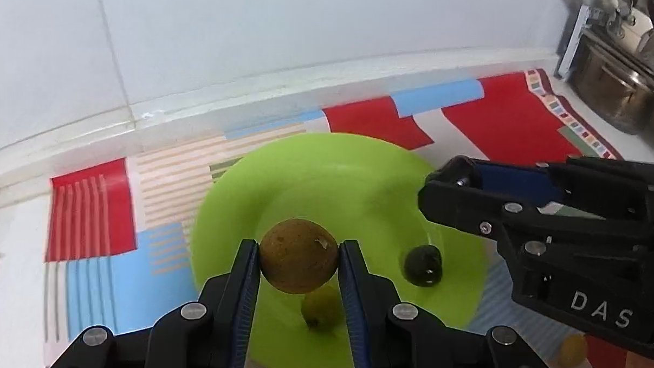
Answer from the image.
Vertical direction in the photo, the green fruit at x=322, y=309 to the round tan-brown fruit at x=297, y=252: up.
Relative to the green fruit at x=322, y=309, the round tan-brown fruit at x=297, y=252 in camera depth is closer.
